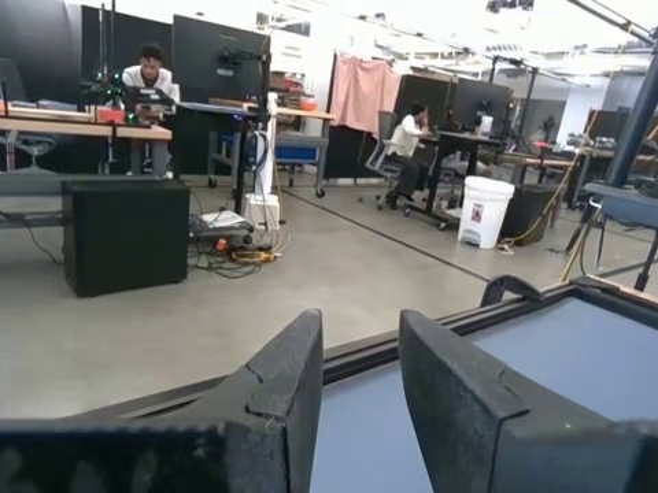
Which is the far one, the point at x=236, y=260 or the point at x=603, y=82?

The point at x=603, y=82.

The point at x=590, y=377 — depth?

0.49 m.

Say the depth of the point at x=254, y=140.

3.13 m.

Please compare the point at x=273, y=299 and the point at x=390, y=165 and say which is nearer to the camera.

The point at x=273, y=299.

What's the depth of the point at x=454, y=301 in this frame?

2.85 m.

